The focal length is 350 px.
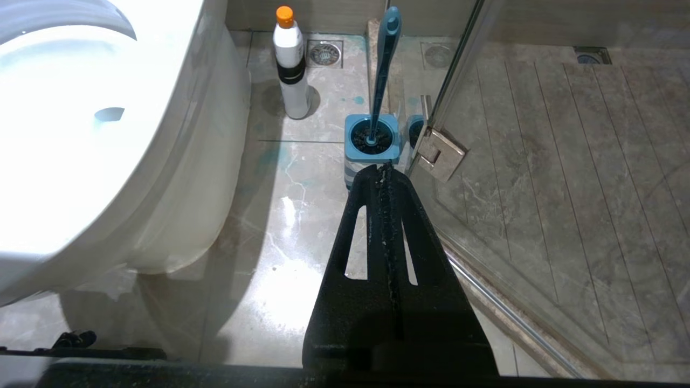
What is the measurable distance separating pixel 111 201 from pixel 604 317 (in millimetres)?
812

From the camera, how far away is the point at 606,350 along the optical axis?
62.9cm

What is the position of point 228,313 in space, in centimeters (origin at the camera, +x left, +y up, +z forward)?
(22.6, -22.9, 65.5)

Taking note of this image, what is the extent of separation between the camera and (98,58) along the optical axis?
51.7 centimetres

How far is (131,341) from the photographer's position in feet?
2.080

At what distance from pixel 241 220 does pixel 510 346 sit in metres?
0.578

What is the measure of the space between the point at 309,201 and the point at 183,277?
0.965ft

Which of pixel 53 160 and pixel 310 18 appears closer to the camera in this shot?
pixel 53 160

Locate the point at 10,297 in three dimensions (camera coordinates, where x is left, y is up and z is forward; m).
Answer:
(0.318, -0.098, 0.324)

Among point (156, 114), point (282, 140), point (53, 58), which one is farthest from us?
point (282, 140)

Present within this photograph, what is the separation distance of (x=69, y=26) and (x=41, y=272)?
0.369 m

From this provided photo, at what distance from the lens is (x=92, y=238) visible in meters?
0.335

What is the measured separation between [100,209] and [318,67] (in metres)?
0.697

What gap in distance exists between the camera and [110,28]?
1.609ft

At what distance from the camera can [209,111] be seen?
1.889 ft

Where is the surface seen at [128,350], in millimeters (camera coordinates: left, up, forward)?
(346, -248, 539)

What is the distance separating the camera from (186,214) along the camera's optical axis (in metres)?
0.588

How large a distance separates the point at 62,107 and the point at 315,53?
582 millimetres

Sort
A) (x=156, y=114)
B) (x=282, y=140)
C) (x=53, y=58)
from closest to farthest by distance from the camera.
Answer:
(x=156, y=114)
(x=53, y=58)
(x=282, y=140)

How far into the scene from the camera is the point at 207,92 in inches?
20.45

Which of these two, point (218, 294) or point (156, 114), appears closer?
point (156, 114)

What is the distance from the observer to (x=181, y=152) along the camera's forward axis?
1.497 feet

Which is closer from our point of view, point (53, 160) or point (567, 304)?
point (53, 160)
